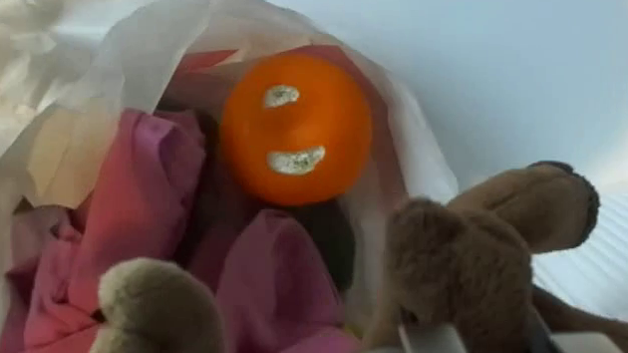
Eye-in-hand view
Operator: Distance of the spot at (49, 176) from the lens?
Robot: approximately 11.8in
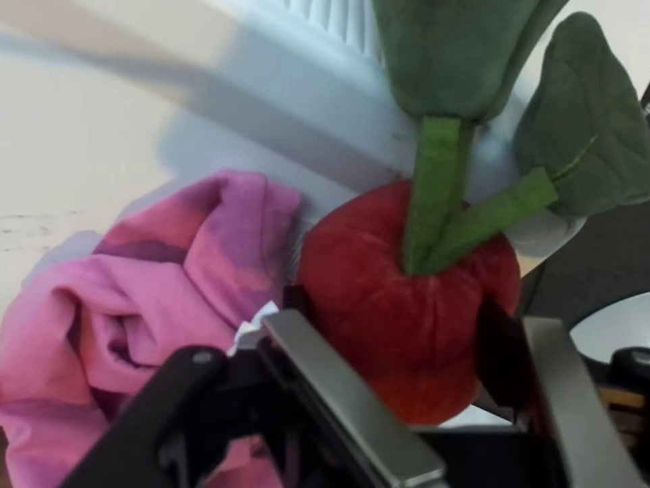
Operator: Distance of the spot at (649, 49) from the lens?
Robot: approximately 11.4in
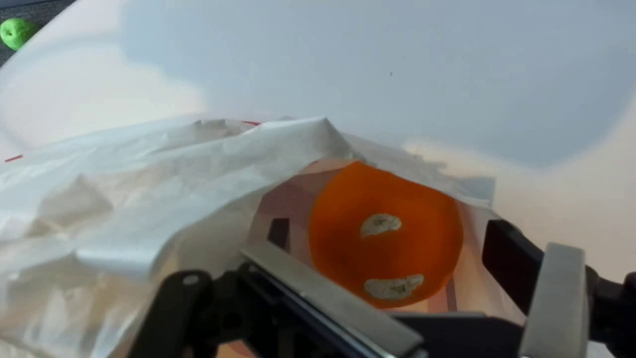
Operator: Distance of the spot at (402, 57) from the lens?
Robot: approximately 7.6in
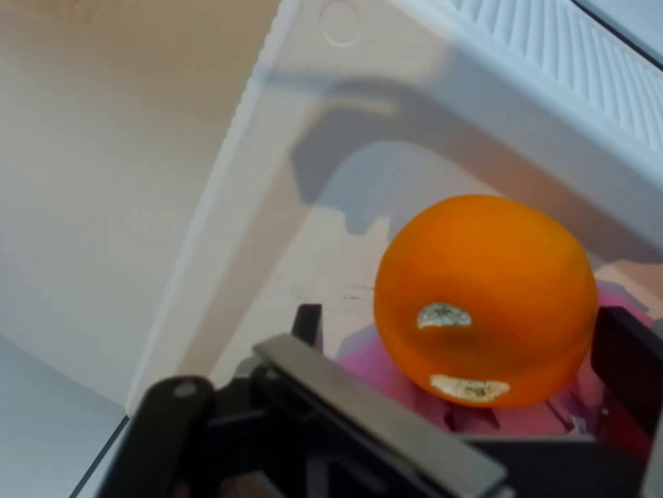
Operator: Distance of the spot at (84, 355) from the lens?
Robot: approximately 26.7in
